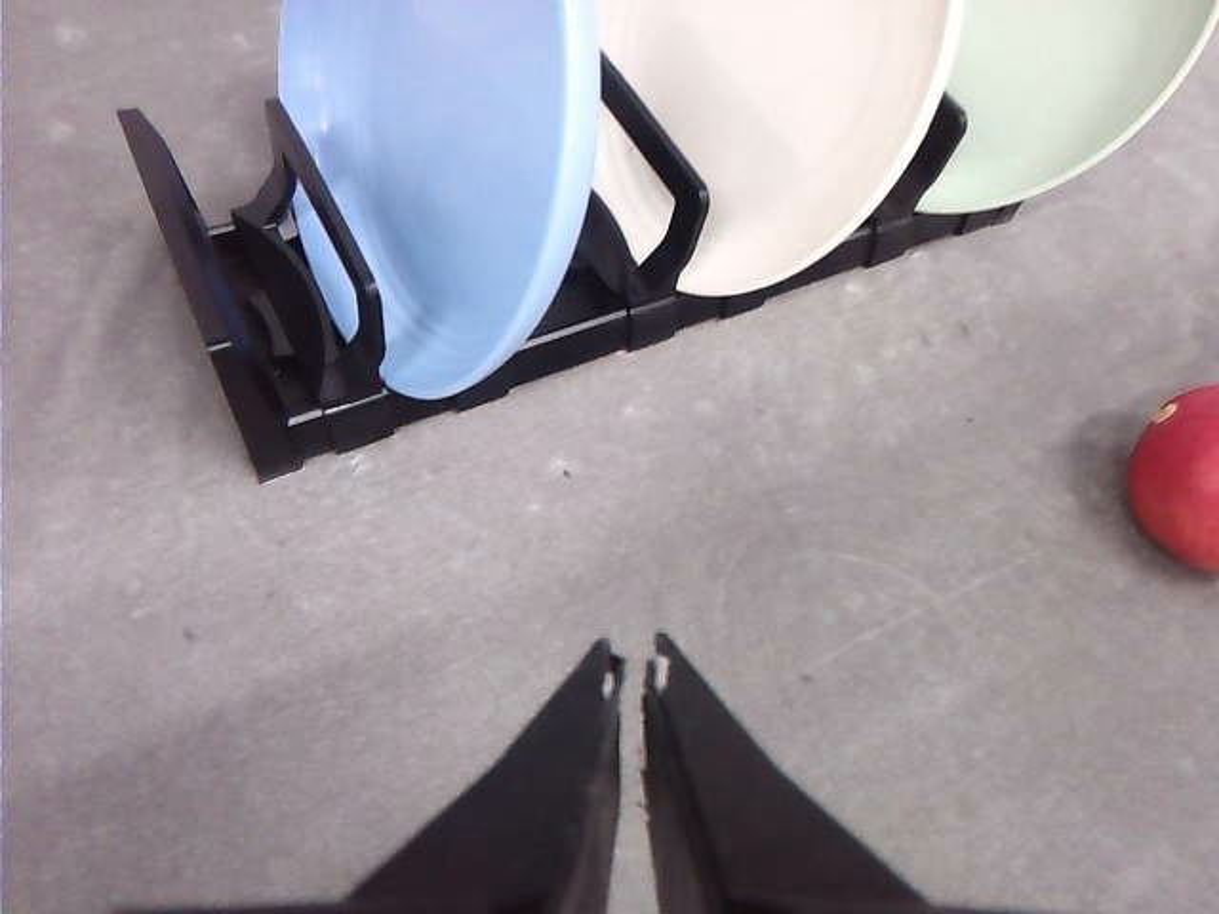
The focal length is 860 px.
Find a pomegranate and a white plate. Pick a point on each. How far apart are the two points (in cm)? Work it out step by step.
Pomegranate: at (1181, 480), depth ≈ 34.4 cm
White plate: at (781, 117), depth ≈ 35.9 cm
Offset across the image ≈ 21.6 cm
Depth offset = 35.9 - 34.4 = 1.5 cm
Total distance = sqrt(offset across the image^2 + depth offset^2) = sqrt(21.6^2 + 1.5^2) = 21.7 cm
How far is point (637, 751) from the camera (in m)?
0.111
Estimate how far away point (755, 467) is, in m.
0.369
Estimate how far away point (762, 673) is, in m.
0.322
